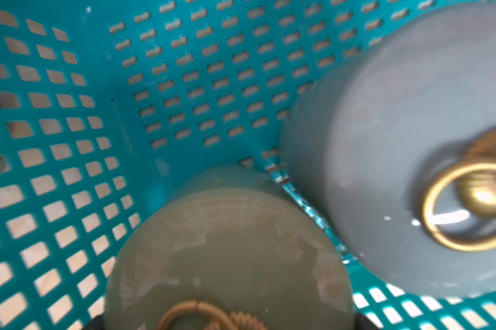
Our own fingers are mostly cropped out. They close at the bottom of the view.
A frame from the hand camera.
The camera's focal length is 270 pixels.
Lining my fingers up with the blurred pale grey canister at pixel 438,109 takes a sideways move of 5.4 cm to the right.
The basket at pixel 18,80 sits 12.0 cm from the gripper's fingertips.
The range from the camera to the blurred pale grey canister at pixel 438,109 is 6.8 cm.
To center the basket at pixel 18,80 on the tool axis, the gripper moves 8.3 cm to the left and 7.3 cm up.
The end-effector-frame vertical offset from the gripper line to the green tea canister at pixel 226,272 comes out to 3.3 cm up.
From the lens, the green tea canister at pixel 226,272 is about 7.4 cm away.
